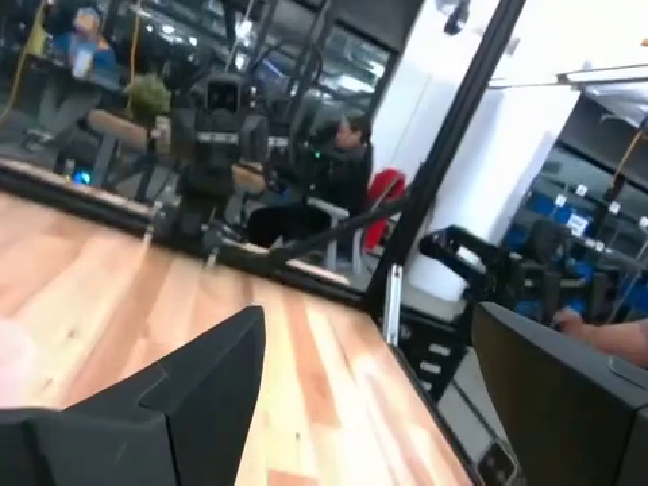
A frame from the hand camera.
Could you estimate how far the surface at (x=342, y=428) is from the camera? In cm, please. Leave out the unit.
45.2
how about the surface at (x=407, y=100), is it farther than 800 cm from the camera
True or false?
false
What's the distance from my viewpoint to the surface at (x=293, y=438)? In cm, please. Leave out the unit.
40.6
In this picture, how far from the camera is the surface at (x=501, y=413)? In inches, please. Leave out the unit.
3.6
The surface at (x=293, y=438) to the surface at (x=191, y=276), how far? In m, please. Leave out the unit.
0.331
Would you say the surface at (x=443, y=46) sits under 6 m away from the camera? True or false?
true
